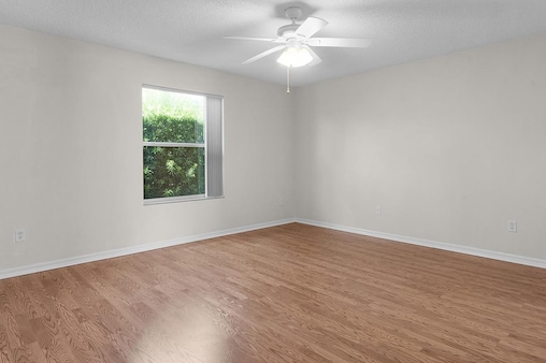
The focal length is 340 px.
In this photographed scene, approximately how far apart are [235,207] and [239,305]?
8.97 feet

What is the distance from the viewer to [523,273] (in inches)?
130

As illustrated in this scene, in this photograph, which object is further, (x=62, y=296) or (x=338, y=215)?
(x=338, y=215)

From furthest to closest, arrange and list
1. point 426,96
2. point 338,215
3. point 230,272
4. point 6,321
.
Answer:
point 338,215, point 426,96, point 230,272, point 6,321

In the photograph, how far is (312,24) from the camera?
2.55 meters

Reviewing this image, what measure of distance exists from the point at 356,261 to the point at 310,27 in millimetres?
2493

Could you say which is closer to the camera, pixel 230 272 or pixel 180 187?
pixel 230 272

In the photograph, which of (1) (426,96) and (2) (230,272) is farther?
(1) (426,96)

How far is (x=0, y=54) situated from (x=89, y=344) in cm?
291

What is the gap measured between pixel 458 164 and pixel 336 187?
6.21 feet

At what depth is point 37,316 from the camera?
8.23 feet

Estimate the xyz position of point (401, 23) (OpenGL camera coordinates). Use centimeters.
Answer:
(124, 153, -311)

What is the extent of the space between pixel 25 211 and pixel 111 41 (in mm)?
1984

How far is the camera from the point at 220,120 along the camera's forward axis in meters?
5.09

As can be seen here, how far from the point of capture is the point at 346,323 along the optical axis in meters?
2.33

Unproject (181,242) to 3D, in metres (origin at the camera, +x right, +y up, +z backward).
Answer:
(-1.24, -0.81, -4.64)

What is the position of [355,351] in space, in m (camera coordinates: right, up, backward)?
(0.48, -0.99, -1.99)

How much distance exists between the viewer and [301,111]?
593 centimetres

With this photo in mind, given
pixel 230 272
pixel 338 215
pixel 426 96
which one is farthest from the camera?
pixel 338 215

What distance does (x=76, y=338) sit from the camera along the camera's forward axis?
2.18 m

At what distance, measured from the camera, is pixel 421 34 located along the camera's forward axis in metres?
3.41

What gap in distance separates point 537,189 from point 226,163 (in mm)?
3920

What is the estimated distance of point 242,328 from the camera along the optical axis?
7.55 ft
